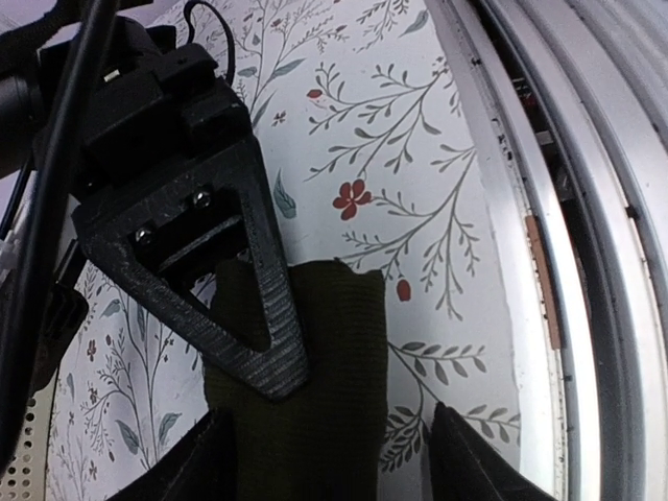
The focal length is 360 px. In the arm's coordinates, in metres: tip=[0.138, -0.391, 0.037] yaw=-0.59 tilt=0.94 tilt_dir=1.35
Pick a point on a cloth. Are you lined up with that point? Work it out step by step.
Cloth: pixel (309, 446)
Going straight down, the gripper lands at: (332, 425)
Error right in the picture ≈ -0.006 m
Error up in the picture ≈ -0.006 m
Picture right, in the arm's axes = (cos(yaw), sin(yaw)) = (cos(-0.59), sin(-0.59)) = (0.831, -0.556)
Picture up, in the arm's axes = (-sin(yaw), cos(yaw)) = (0.556, 0.831)
Move = error right * picture right + error up * picture up = -0.006 * (0.831, -0.556) + (-0.006) * (0.556, 0.831) = (-0.008, -0.002) m
New position = tip + move = (0.138, -0.391) + (-0.008, -0.002) = (0.130, -0.393) m
Distance to move = sqrt((-0.008)^2 + (-0.002)^2) = 0.008 m
Lined up (within 0.02 m)? 0.008 < 0.02, so yes
